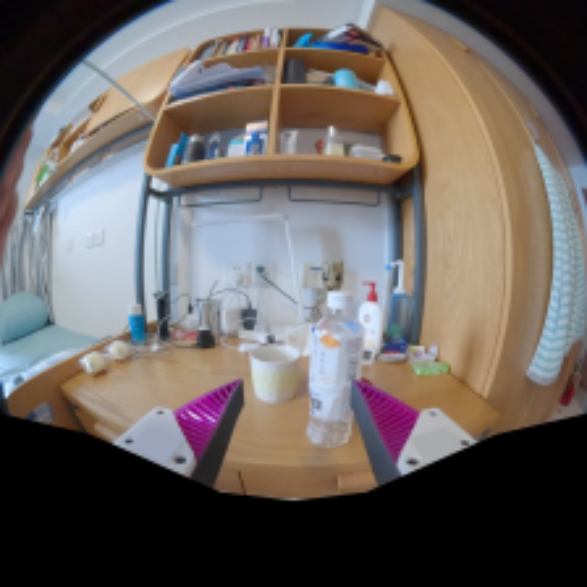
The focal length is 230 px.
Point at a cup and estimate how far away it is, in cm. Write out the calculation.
Location: (273, 373)
Edge pixels: (252, 373), (300, 373)
Span in pixels = 300 - 252 = 48 px
Physical span ≈ 7.9 cm
Distance = focal length · physical span / span in pixels = 230 · 7.9 / 48 = 37.9 cm
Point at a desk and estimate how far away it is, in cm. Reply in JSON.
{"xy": [158, 394], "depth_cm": 34.7}
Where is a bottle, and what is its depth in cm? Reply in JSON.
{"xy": [334, 376], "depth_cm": 22.8}
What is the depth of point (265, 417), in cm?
31.9
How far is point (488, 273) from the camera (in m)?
0.31
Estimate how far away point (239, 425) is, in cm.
29.4
